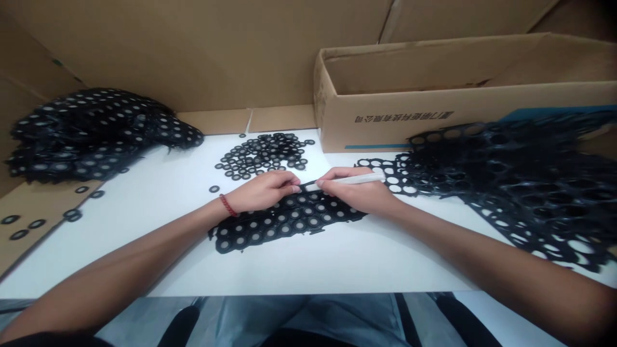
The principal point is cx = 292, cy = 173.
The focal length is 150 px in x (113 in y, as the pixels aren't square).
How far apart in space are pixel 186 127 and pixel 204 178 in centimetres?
18.5

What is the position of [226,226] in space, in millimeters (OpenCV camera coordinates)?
(-104, 111, 239)

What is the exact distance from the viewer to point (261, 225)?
236 mm

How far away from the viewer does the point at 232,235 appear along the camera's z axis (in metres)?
0.229

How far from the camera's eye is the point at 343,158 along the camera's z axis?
328 mm

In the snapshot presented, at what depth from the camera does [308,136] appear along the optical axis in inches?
15.11

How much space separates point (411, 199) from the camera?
25.1 centimetres

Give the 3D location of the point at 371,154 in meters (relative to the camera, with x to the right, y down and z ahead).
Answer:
(0.169, -0.052, 0.327)

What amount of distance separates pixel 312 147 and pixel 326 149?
0.124 ft

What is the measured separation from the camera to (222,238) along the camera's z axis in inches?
8.94

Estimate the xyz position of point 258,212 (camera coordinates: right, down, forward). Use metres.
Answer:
(-0.057, 0.088, 0.253)

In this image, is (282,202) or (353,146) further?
(353,146)

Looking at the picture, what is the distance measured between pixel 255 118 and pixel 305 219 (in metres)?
0.434

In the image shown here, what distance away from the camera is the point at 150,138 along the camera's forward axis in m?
0.313

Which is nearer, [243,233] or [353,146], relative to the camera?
[243,233]

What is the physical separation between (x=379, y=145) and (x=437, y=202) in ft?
0.530

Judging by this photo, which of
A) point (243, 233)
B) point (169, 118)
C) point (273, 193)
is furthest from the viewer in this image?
point (169, 118)

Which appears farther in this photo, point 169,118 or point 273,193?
point 169,118

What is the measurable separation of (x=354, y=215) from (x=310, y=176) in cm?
11.7

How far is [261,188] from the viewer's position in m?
0.211

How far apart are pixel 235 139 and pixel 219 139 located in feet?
0.152

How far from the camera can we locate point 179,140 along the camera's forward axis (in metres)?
0.339

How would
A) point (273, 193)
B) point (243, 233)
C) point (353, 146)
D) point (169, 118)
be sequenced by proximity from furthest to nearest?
point (169, 118) > point (353, 146) > point (243, 233) > point (273, 193)
